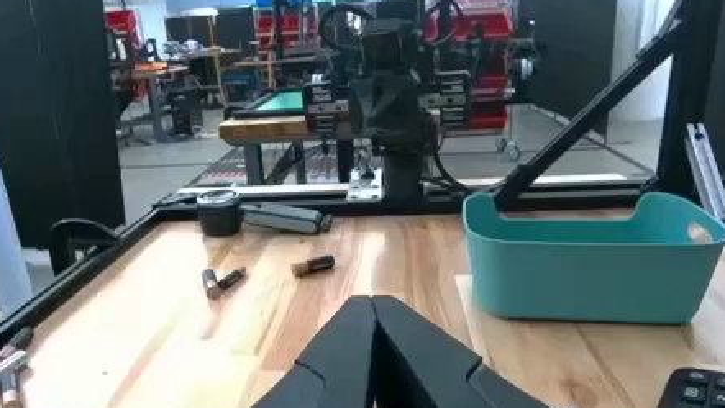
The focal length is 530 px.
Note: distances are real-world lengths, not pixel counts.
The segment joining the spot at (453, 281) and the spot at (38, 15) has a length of 9.3 feet.
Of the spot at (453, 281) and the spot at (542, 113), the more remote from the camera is the spot at (542, 113).
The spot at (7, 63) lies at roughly 8.6 feet from the camera.
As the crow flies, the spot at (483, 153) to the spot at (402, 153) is 13.8 feet.
